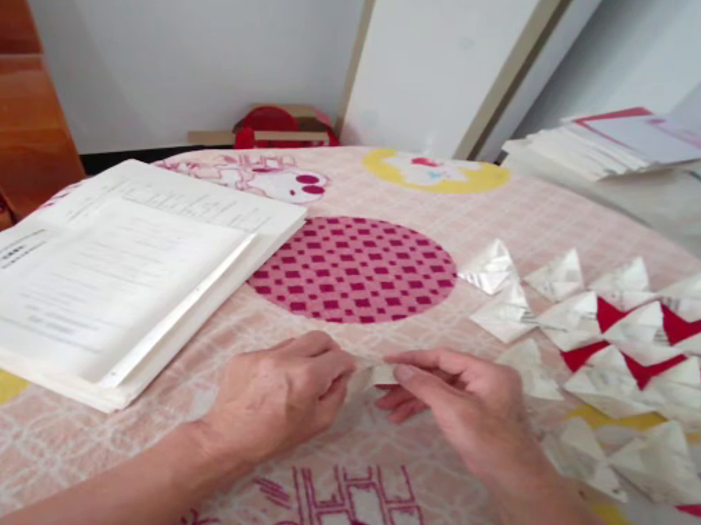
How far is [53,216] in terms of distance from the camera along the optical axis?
0.446 metres

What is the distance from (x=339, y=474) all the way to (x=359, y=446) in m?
0.031

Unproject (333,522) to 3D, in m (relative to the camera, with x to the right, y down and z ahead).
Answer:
(-0.012, 0.229, 0.264)

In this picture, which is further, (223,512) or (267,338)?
(267,338)

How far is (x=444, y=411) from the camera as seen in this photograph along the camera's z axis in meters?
0.281

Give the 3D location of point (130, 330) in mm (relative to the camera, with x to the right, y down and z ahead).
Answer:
(-185, 75, 331)

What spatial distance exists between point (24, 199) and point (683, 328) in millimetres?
950

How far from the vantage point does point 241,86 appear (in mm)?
1302

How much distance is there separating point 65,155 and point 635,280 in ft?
2.698

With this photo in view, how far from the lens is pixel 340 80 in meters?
1.368

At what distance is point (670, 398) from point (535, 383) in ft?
0.365

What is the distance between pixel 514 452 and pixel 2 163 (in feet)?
2.685

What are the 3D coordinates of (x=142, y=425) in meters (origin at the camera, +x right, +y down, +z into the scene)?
(-0.156, 0.161, 0.285)

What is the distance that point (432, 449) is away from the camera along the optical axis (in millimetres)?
326

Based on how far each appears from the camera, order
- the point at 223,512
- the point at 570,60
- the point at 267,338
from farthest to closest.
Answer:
the point at 570,60
the point at 267,338
the point at 223,512

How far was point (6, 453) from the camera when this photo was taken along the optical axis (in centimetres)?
24.5

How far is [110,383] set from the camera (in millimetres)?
292

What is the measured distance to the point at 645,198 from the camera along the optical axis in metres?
1.077

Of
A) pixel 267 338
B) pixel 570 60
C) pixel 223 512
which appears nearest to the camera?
pixel 223 512

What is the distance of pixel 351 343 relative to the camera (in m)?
0.397

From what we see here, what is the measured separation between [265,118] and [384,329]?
3.866 ft
